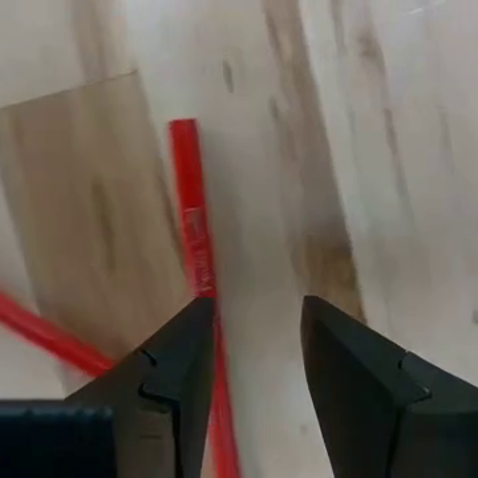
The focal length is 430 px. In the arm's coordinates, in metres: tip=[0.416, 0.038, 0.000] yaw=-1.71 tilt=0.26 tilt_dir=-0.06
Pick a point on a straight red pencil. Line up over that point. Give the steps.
Straight red pencil: pixel (202, 271)
Going straight down, the gripper lands at: (263, 308)
Error right in the image ~ -0.017 m
Error up in the image ~ 0.011 m
Image right, in the arm's axes = (cos(yaw), sin(yaw)) = (cos(-1.71), sin(-1.71)) = (-0.139, -0.990)
Image up, in the arm's axes = (-sin(yaw), cos(yaw)) = (0.990, -0.139)
Move = error right * image right + error up * image up = -0.017 * (-0.139, -0.990) + 0.011 * (0.990, -0.139) = (0.013, 0.015) m
New position = tip + move = (0.416, 0.038) + (0.013, 0.015) = (0.429, 0.053) m
Distance to move = sqrt(0.013**2 + 0.015**2) = 0.01985 m
Lined up before the move (within 0.02 m)? 0.01985 < 0.02, so yes
